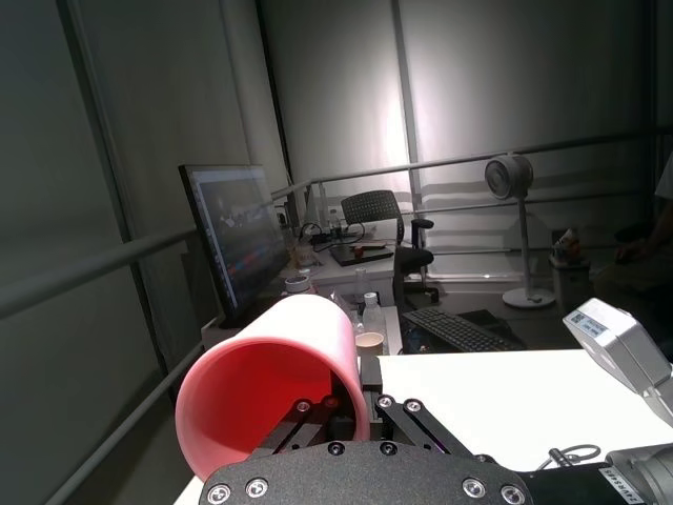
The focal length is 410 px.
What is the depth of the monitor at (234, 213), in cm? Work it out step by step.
Real size ≈ 36.3 cm
Edge pixels: (219, 166), (259, 293)
Apparent size = sqrt((259 - 219)^2 + (293 - 166)^2) = 133 px
Distance = focal length * real size / apparent size = 410 * 36.3 / 133 = 111.9 cm
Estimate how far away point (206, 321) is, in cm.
132.7
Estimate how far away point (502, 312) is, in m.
2.590
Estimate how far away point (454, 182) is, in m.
2.867
